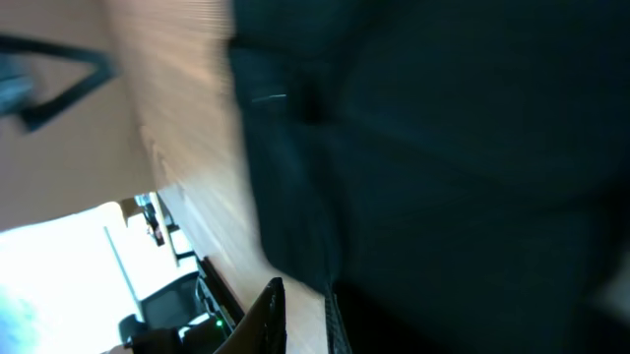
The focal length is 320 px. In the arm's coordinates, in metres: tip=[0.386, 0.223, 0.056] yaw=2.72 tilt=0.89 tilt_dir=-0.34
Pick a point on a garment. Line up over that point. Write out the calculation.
Garment: pixel (436, 109)
Where the gripper would land: (437, 214)
Error right in the picture ≈ -0.008 m
Error up in the picture ≈ 0.042 m
Picture right, in the arm's axes = (cos(yaw), sin(yaw)) = (cos(2.72), sin(2.72)) = (-0.912, 0.409)
Picture up, in the arm's axes = (-sin(yaw), cos(yaw)) = (-0.409, -0.912)
Move = error right × picture right + error up × picture up = -0.008 × (-0.912, 0.409) + 0.042 × (-0.409, -0.912) = (-0.010, -0.042) m
Goal = tip + move = (0.386, 0.223) + (-0.010, -0.042) = (0.376, 0.181) m
Length of the move = √((-0.010)² + (-0.042)²) = 0.043 m
Lined up before the move (within 0.02 m)? 0.043 ≥ 0.02, so no
